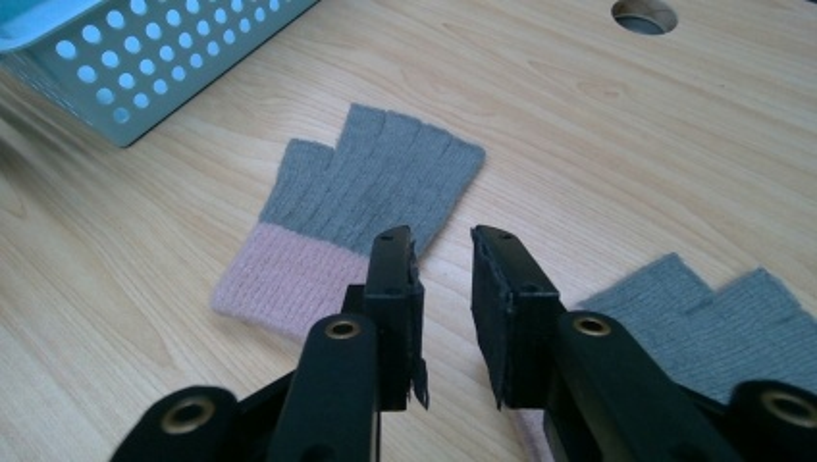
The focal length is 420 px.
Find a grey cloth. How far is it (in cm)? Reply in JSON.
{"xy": [390, 181], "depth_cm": 24.5}
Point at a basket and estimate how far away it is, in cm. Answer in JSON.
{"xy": [120, 56], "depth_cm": 23.8}
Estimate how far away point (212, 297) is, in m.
0.21
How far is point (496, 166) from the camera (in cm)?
25.9
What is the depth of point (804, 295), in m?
0.21
